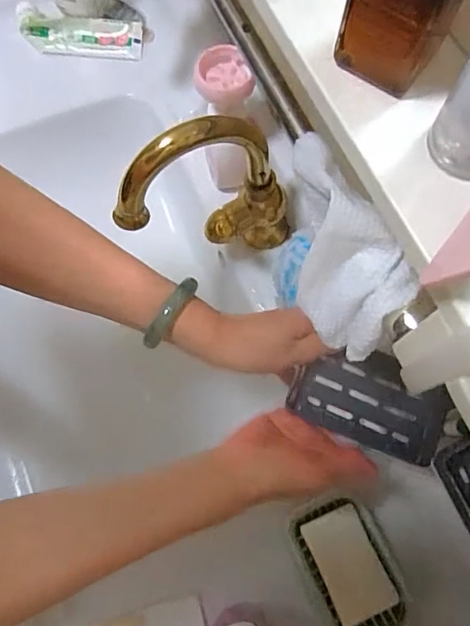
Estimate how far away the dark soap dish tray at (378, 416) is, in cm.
42.9
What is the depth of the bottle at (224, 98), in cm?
58.7
